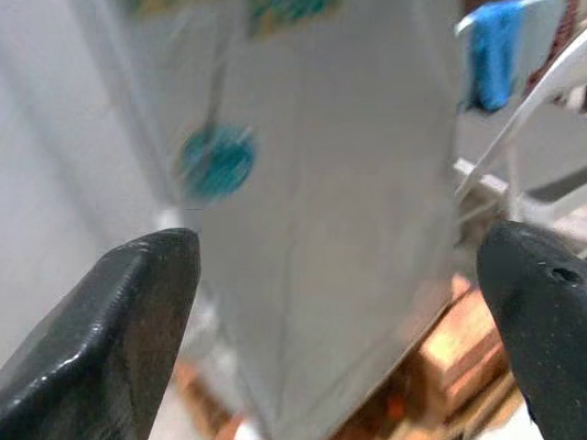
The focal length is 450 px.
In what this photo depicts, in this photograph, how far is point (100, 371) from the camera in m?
0.060

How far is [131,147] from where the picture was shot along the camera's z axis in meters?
0.394

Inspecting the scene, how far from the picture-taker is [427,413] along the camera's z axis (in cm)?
90.5

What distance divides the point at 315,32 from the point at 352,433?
0.743m

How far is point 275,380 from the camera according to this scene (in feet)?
1.852

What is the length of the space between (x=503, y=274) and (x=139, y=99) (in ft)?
1.025

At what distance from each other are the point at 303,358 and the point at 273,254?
182mm

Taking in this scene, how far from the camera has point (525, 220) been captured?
82.1 cm

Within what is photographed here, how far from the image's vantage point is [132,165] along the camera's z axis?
41.6cm

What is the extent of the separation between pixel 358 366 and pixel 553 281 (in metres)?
0.671

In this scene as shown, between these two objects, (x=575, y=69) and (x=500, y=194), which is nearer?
(x=575, y=69)

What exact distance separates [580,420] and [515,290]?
0.087 ft

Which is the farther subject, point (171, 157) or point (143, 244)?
point (171, 157)

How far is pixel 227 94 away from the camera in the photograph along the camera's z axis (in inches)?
15.08

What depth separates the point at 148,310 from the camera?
0.239 ft

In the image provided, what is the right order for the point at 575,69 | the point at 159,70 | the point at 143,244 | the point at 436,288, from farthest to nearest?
the point at 436,288 > the point at 575,69 > the point at 159,70 > the point at 143,244

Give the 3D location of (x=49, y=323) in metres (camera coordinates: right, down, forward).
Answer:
(-0.034, 0.015, 0.064)

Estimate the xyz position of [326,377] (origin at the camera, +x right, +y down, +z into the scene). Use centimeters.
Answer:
(4.8, 22.8, 64.5)

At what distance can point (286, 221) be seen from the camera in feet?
1.572

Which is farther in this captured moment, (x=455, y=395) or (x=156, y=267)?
(x=455, y=395)

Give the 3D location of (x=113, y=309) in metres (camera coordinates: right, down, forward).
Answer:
(-0.026, 0.013, 0.065)

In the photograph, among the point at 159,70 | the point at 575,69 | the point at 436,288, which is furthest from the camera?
the point at 436,288

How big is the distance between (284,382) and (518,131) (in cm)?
55.1
